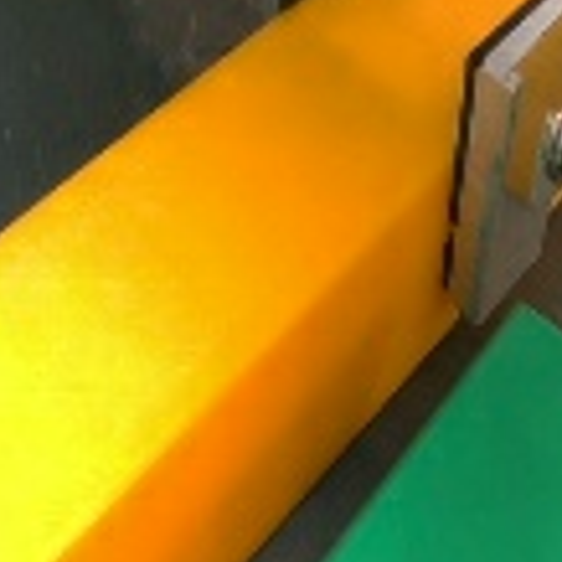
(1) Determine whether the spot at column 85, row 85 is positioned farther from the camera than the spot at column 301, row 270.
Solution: yes
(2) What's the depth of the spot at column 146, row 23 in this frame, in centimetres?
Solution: 18
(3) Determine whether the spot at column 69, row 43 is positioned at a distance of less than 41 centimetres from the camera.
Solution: yes
